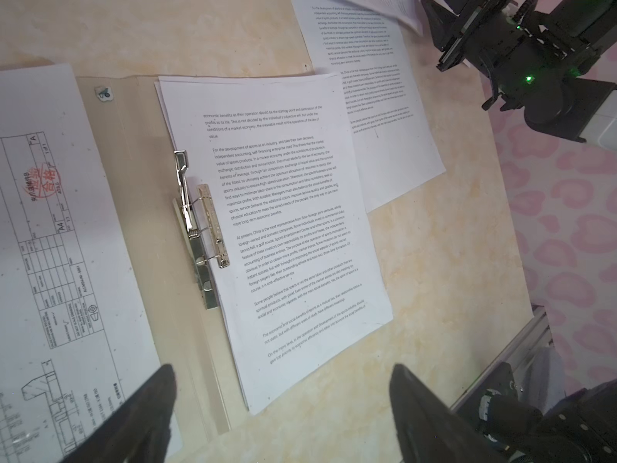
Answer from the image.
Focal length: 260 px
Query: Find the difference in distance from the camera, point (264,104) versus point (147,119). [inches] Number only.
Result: 2.7
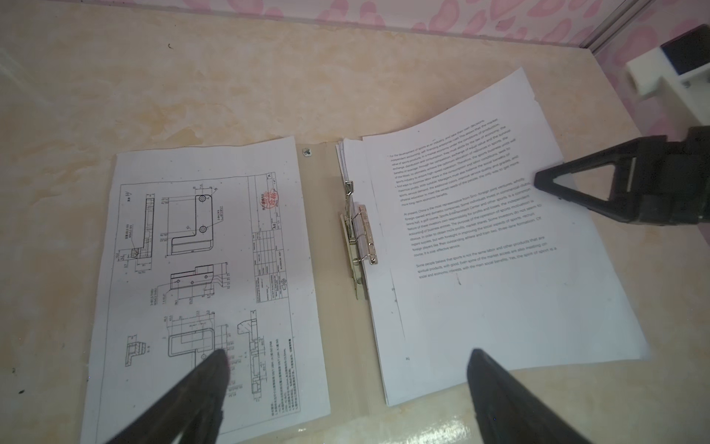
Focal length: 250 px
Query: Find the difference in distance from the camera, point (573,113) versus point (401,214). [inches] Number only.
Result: 6.0
